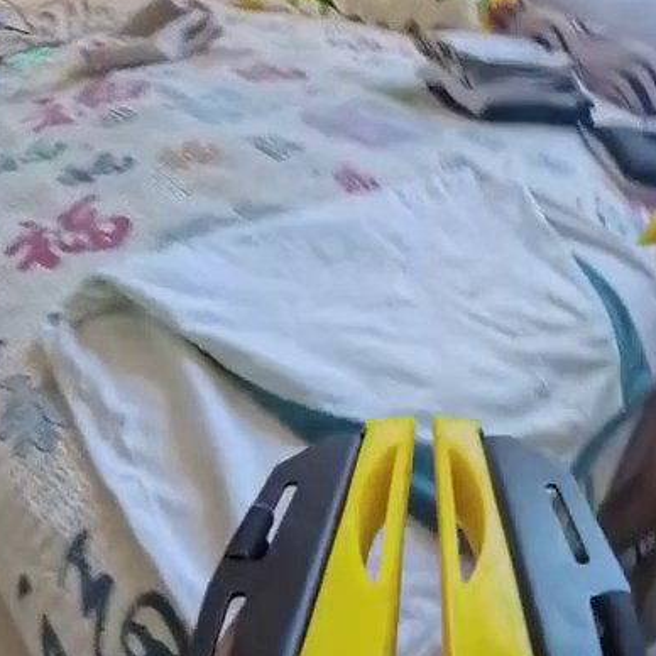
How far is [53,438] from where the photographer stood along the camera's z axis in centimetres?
25.1

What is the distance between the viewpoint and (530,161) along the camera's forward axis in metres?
0.640

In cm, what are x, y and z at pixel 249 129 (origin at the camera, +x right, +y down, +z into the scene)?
(-10.6, -25.3, 59.0)

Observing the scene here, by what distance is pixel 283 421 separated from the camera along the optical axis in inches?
10.25

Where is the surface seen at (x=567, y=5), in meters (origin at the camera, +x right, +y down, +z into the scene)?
(0.799, -1.237, 1.409)

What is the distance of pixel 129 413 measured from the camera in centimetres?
25.7

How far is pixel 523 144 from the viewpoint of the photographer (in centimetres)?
68.5

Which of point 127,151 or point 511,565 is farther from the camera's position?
point 127,151

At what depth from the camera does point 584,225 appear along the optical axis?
50.6 cm

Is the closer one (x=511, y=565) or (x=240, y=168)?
(x=511, y=565)

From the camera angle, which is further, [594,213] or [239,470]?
[594,213]

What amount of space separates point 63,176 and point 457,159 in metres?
0.480

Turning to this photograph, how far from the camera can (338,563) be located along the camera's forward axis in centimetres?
7.6

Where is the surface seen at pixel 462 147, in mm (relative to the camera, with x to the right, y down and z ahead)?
(177, -256, 628)

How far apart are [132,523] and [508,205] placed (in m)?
0.484

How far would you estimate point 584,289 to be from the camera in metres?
0.405

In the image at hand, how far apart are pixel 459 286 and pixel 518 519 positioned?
326mm

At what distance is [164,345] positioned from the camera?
0.291 meters

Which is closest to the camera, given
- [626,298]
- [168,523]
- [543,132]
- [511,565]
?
[511,565]

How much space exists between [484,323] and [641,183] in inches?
20.72

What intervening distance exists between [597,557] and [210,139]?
1.947 ft

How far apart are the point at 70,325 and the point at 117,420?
0.313 ft

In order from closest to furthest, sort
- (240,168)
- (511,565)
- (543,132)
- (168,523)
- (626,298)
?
(511,565)
(168,523)
(626,298)
(240,168)
(543,132)
